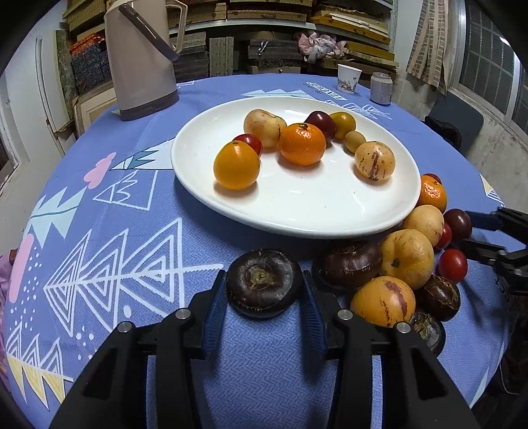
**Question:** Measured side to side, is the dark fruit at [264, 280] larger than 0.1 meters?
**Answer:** No

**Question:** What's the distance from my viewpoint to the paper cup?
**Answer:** Roughly 0.417 meters

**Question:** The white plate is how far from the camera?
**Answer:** Roughly 0.166 meters

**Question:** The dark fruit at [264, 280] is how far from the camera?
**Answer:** Roughly 0.106 meters

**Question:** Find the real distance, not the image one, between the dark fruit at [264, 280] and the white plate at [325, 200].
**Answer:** Roughly 0.094 meters

